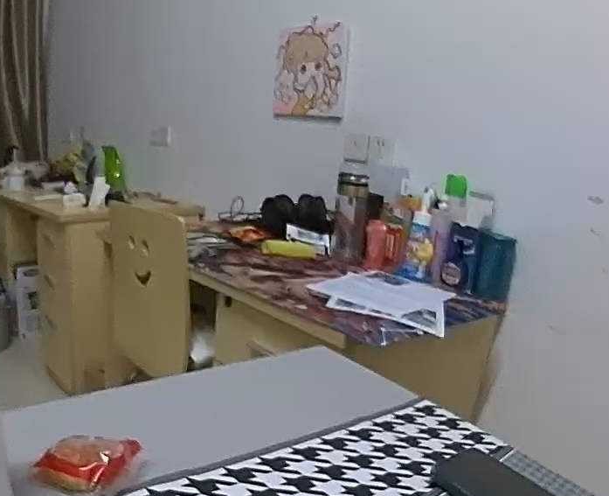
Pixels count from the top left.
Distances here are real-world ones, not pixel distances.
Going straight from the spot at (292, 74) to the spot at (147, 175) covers 1012 millimetres.
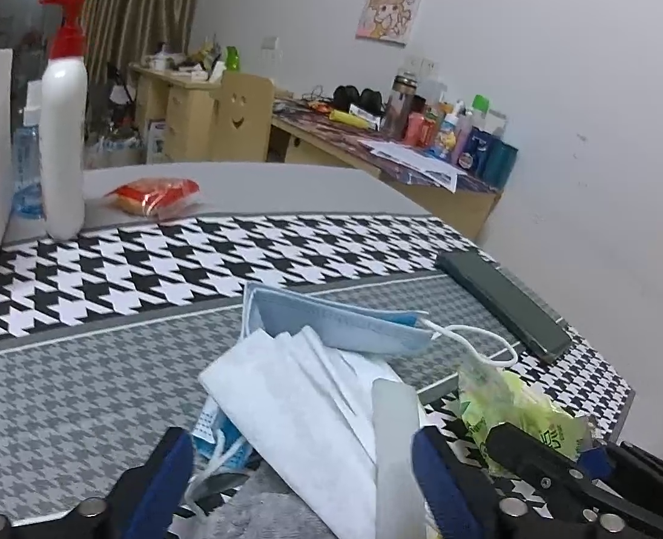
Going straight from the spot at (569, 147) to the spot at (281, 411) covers 1118 millimetres.
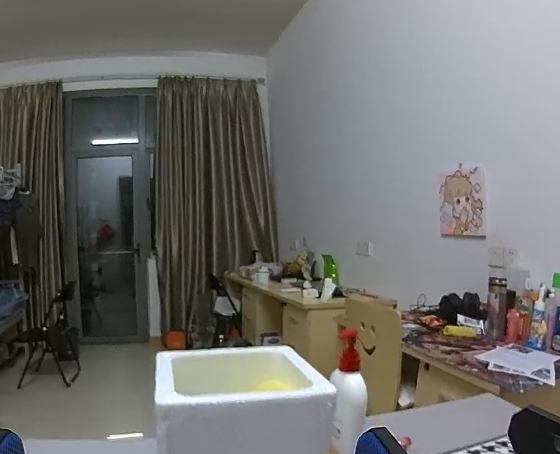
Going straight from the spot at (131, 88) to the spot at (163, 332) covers 2545 millimetres.
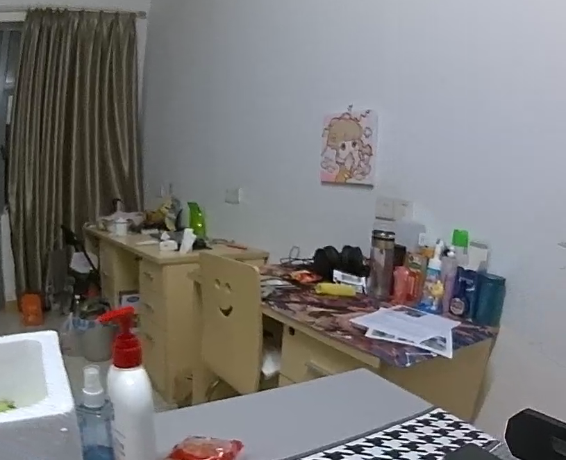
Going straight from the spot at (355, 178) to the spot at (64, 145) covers 2799 millimetres.
